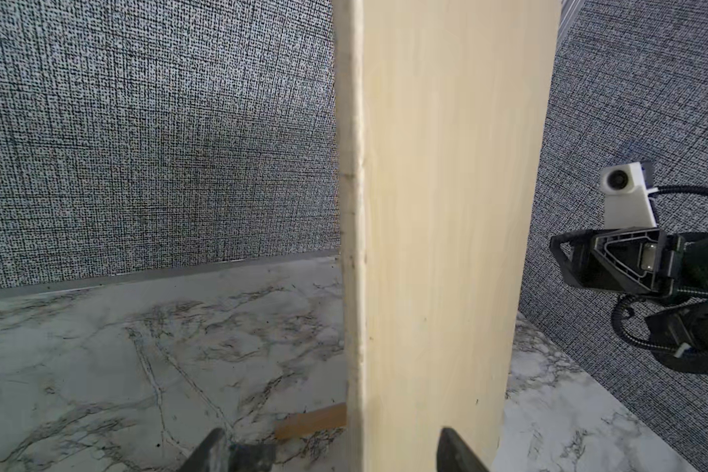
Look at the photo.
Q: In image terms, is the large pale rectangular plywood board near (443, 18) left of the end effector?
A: no
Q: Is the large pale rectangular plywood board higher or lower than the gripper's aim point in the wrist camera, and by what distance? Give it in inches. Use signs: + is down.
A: -4
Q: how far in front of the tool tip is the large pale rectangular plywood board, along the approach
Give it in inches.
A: 3
